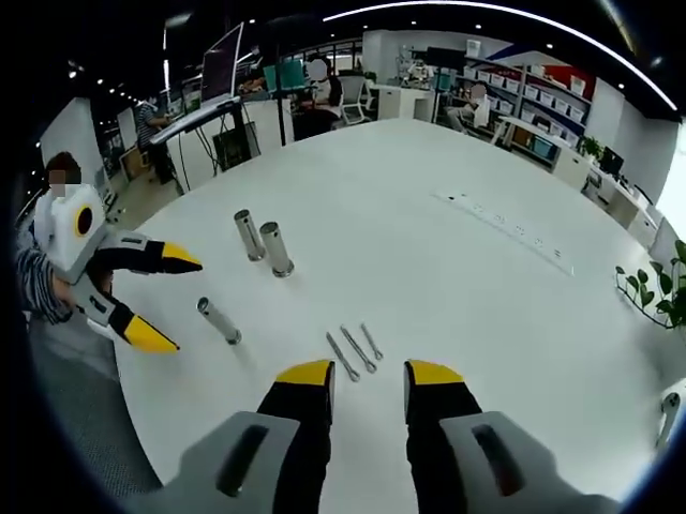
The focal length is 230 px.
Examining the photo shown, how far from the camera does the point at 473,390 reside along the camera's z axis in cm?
16.0

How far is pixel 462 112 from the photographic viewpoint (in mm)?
3097

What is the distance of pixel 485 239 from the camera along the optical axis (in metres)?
0.298

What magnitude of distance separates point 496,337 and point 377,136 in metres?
0.635

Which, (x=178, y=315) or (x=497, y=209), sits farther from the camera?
(x=497, y=209)

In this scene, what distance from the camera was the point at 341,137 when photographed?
0.607m

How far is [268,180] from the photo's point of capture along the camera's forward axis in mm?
418

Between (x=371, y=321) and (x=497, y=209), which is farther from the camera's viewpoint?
(x=497, y=209)

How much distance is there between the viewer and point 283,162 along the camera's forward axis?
1.588ft

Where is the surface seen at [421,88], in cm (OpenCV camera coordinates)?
(121.3, -323.0, 318.3)

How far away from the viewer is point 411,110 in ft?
9.385

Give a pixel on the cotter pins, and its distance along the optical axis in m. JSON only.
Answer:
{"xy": [356, 350], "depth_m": 0.192}

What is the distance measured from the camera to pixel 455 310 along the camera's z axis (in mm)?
219

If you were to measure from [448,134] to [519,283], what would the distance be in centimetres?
71.1

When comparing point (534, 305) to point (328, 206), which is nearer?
point (534, 305)

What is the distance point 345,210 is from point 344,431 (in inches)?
11.36

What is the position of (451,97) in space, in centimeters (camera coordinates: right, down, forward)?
(196.0, -337.5, 346.5)

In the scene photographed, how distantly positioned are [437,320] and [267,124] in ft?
6.860
